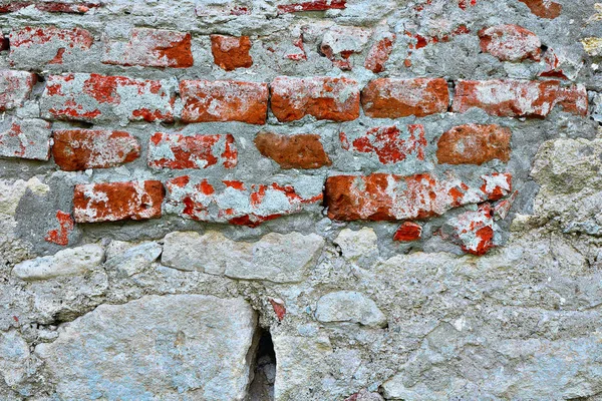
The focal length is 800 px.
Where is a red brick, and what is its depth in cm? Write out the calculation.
Location: (405, 195)
Opposite edges: (327, 199), (510, 189)
Size in the image = √((510 - 327)² + (199 - 189)²) = 183 px
Actual size ≈ 26.0 cm
Depth = focal length · actual size / size in the image = 800 · 26.0 / 183 = 113.7 cm
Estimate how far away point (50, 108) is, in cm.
111.7
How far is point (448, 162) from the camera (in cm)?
114.6
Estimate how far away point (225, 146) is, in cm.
112.7
